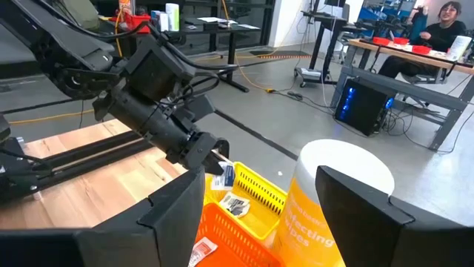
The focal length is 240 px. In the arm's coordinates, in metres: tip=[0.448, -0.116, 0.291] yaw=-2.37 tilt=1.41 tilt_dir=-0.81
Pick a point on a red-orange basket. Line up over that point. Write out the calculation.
Red-orange basket: pixel (241, 252)
Spot straight below the gripper: below the picture
Error right in the picture ~ 0.003 m
Error up in the picture ~ 0.149 m
Picture right, in the arm's axes = (cos(yaw), sin(yaw)) = (cos(-2.37), sin(-2.37)) = (-0.717, -0.697)
Picture up, in the arm's axes = (-sin(yaw), cos(yaw)) = (0.697, -0.717)
Move = error right * picture right + error up * picture up = 0.003 * (-0.717, -0.697) + 0.149 * (0.697, -0.717) = (0.102, -0.109) m
New position = tip + move = (0.448, -0.116) + (0.102, -0.109) = (0.550, -0.225) m
Distance to move = sqrt(0.102**2 + (-0.109)**2) = 0.149 m
Lined up to begin with (within 0.02 m)? 0.149 >= 0.02, so no
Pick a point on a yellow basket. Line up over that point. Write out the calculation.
Yellow basket: pixel (254, 188)
Spot straight below the gripper: below the picture
Error right in the picture ~ 0.029 m
Error up in the picture ~ 0.282 m
Picture right, in the arm's axes = (cos(yaw), sin(yaw)) = (cos(-2.37), sin(-2.37)) = (-0.717, -0.697)
Picture up, in the arm's axes = (-sin(yaw), cos(yaw)) = (0.697, -0.717)
Move = error right * picture right + error up * picture up = 0.029 * (-0.717, -0.697) + 0.282 * (0.697, -0.717) = (0.176, -0.222) m
New position = tip + move = (0.448, -0.116) + (0.176, -0.222) = (0.624, -0.338) m
Distance to move = sqrt(0.176**2 + (-0.222)**2) = 0.283 m
Lined up to begin with (within 0.02 m)? 0.283 >= 0.02, so no
